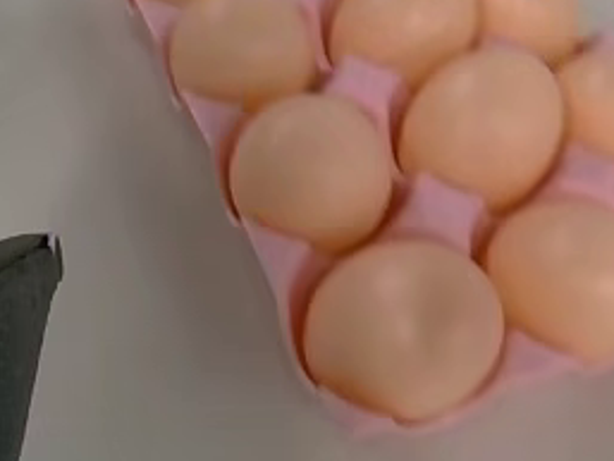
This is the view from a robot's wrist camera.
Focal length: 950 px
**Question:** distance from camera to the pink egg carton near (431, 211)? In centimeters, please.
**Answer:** About 22.6 centimeters.

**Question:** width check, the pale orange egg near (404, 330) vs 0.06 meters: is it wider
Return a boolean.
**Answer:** False

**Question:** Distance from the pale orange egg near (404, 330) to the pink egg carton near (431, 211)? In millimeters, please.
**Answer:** Close to 39 millimeters.

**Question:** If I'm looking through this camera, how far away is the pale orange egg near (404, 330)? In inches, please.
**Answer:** Approximately 7.7 inches.

